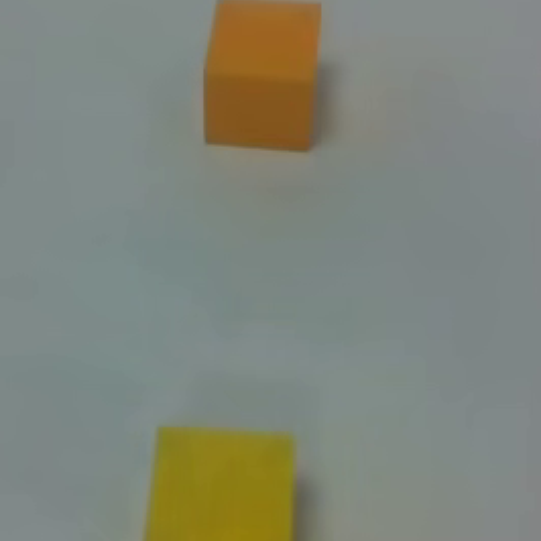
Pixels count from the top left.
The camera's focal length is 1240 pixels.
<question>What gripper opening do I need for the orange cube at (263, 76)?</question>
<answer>37 mm</answer>
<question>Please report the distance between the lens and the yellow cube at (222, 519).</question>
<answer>315 mm</answer>
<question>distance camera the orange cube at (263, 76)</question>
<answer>411 mm</answer>
